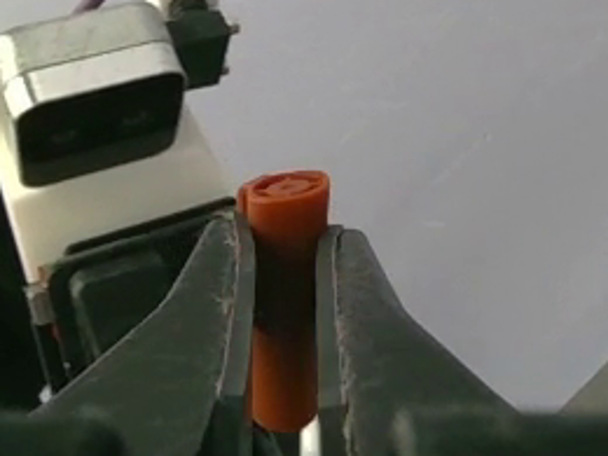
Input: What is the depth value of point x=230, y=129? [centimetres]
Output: 75.0
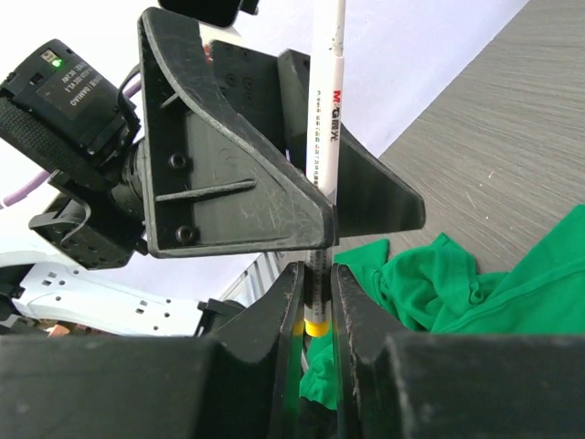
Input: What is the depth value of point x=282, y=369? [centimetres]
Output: 7.3
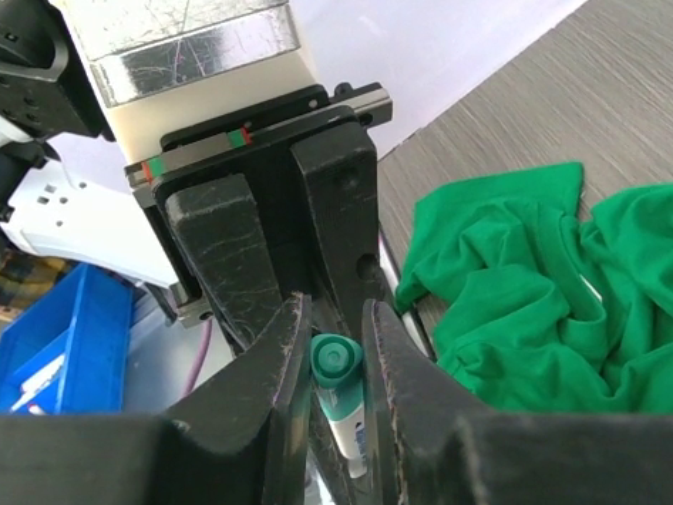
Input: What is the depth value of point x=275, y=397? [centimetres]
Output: 8.7
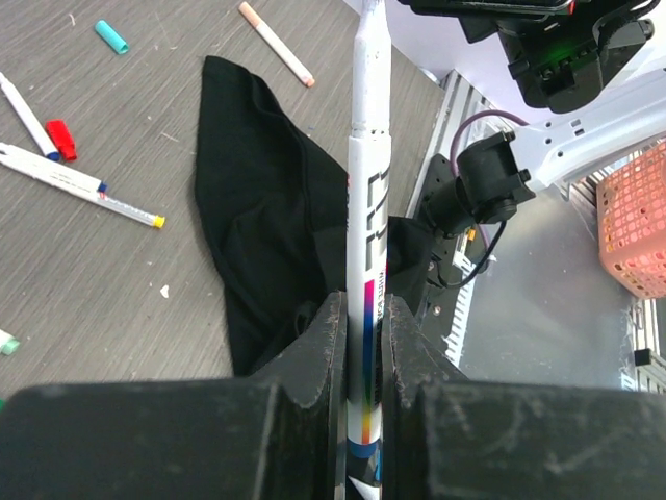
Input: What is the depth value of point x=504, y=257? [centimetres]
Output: 63.9
